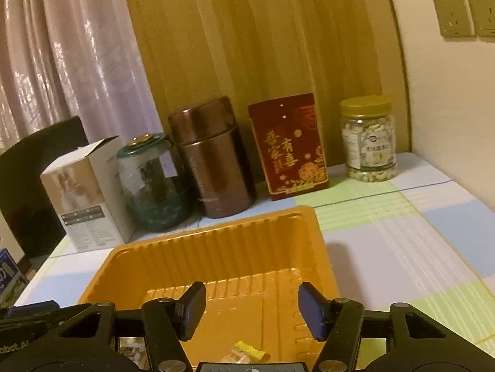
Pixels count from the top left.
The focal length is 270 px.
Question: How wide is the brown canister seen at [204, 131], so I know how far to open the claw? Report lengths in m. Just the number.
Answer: 0.096

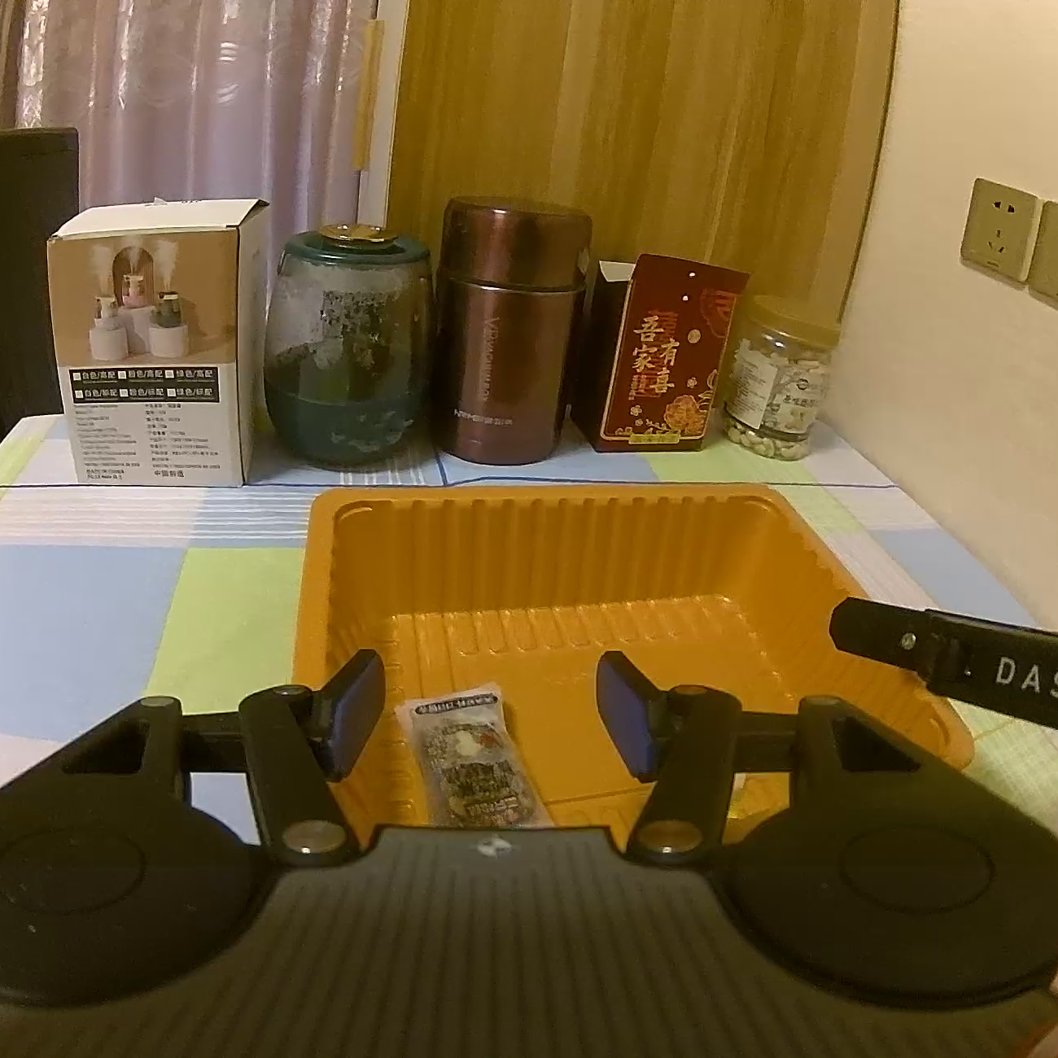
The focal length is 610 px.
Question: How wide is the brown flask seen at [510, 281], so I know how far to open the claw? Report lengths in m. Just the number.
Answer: 0.103

